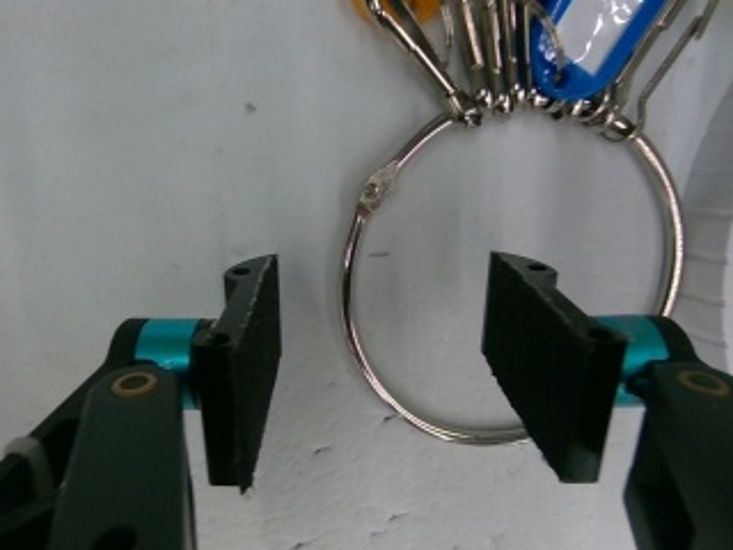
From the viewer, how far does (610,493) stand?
5.66 inches

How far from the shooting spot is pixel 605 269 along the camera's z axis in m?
0.132

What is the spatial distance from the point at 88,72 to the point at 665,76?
0.442 feet

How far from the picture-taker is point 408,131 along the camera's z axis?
0.385ft

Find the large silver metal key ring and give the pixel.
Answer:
(351, 271)

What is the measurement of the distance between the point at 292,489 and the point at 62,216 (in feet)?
0.287

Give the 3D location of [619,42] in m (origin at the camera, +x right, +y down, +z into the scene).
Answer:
(0.053, -0.049, 0.107)

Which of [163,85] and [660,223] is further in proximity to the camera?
[660,223]

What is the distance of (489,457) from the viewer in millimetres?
136

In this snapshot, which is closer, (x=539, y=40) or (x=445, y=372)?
(x=539, y=40)

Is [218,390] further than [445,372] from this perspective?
No

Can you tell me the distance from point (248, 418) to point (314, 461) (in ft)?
0.205

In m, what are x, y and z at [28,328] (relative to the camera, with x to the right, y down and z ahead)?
(-0.080, 0.013, 0.112)

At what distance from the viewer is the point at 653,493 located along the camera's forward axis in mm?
64

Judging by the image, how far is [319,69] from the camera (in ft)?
0.367

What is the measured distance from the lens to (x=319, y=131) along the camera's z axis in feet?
0.375

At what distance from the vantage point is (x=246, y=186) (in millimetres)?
114

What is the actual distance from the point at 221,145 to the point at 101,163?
27 mm
